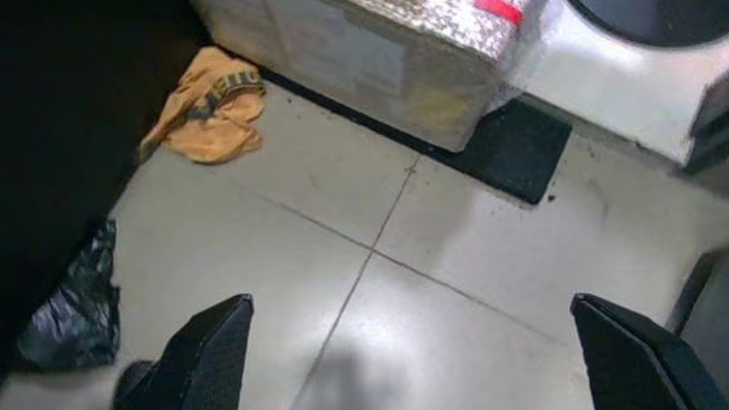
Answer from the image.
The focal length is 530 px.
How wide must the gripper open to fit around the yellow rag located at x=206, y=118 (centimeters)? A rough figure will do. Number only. 13
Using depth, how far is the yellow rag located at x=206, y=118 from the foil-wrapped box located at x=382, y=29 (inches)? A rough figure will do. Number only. 13
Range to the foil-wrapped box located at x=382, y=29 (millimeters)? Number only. 511
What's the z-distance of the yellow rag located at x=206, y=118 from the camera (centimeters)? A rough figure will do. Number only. 73
